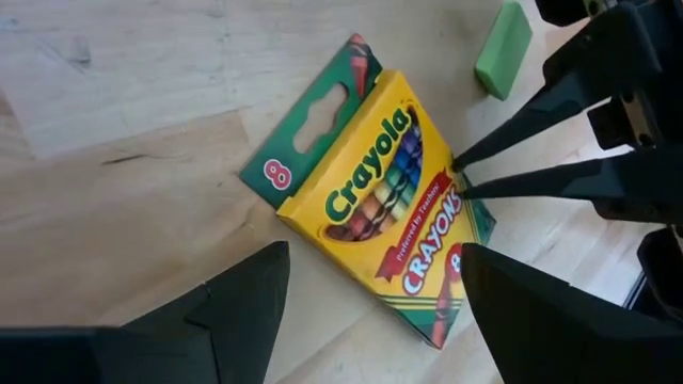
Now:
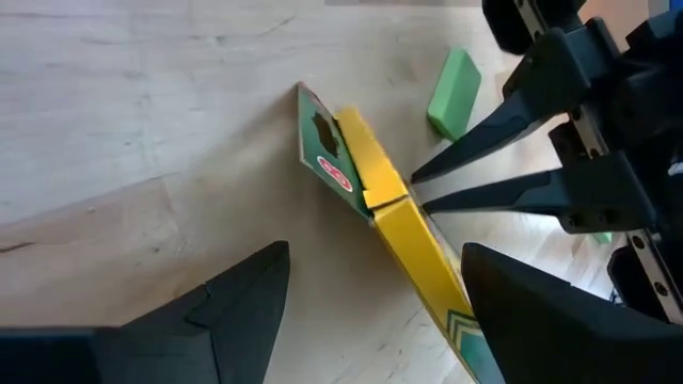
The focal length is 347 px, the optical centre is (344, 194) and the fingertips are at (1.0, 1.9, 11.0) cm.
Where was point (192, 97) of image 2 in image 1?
[265, 38]
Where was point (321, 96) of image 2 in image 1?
[375, 46]
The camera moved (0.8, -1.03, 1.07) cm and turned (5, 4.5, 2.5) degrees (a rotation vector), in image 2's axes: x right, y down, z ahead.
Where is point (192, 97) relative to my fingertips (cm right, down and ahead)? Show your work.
In image 1: (265, 38)
Lens distortion: small
Corrected for the turn = (265, 38) rotated by (-5, -4.5, -2.5) degrees = (233, 74)
Disparity in x = 233 - 192 = 41 px
Pixels from centre = 233 - 344 = -111 px
Depth = (focal length * move right - pixels from centre * move ahead) / disparity = (347 * 0.8 - (-111) * 1.07) / 41 = (277.6 - (-118.77)) / 41 = 396.37 / 41 = 9.7 cm
Right of the camera = (x - centre x) * depth / focal length = (192 - 344) * 9.7 / 347 = -4.2 cm
Down from the camera = (y - centre y) * depth / focal length = (97 - 194) * 9.7 / 347 = -2.7 cm
Offset = (right, down, depth) - fingertips = (-4.2, -2.7, 9.7) - (1.0, 1.9, 11.0) = (-5.2, -4.6, -1.3) cm
Is that point where the fingertips would close? no
